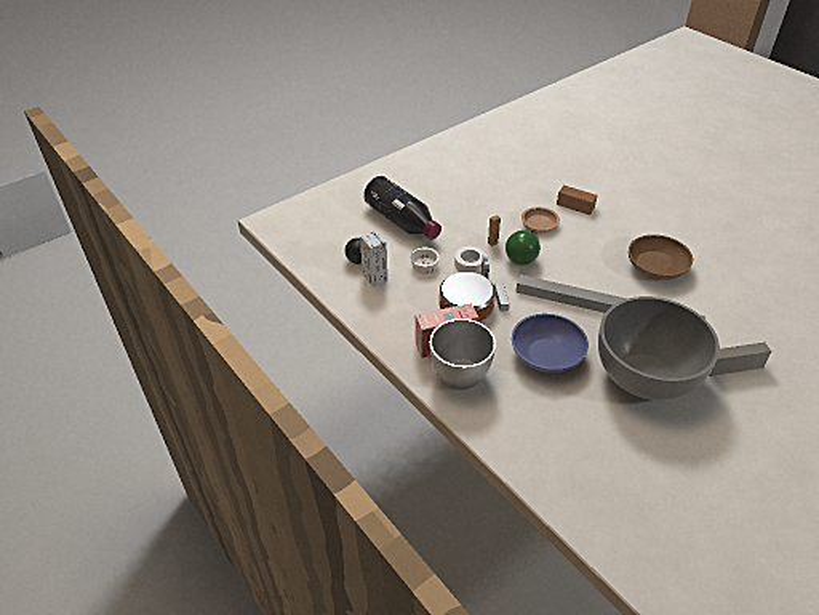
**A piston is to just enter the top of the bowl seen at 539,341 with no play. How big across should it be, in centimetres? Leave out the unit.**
10

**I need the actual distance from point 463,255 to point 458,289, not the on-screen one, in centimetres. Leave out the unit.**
11

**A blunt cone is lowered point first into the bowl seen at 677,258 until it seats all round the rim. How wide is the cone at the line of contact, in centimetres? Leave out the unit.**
9

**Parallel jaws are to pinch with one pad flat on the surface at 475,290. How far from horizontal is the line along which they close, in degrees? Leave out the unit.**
90

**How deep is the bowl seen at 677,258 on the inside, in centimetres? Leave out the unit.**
2

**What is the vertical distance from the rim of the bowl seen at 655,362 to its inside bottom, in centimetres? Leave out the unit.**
8

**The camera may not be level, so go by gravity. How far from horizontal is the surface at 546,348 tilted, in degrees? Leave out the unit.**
0

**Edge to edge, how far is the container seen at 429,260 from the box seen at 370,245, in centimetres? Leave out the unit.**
5

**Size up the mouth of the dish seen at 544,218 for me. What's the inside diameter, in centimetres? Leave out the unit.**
6

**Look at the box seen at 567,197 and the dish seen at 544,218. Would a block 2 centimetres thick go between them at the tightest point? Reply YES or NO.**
YES

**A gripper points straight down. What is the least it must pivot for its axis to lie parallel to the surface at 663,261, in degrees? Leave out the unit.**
89

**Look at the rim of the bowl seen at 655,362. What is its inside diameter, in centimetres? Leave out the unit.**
14

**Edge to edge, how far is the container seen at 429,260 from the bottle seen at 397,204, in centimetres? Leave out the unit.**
2

